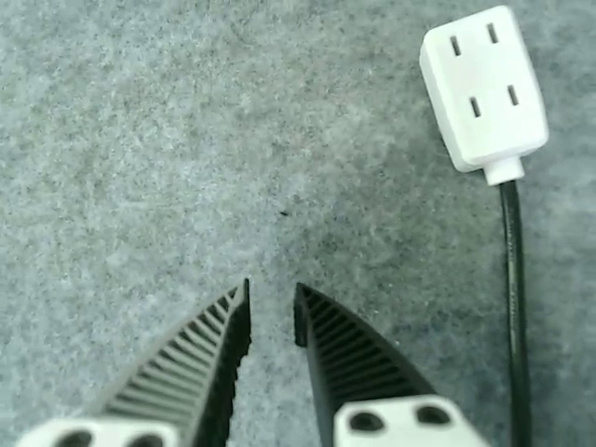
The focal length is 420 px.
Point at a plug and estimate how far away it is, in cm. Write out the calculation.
Position in the image: (482, 88)
Opposite edges: (460, 19), (513, 178)
Span in the image = sqrt((513 - 460)**2 + (178 - 19)**2) = 168 px
Physical span ~ 5.6 cm
Distance from the camera = focal length * physical span / span in the image = 420 * 5.6 / 168 = 14.0 cm
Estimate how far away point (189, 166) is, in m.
0.179
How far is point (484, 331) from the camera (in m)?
0.144
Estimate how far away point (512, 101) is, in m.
0.136
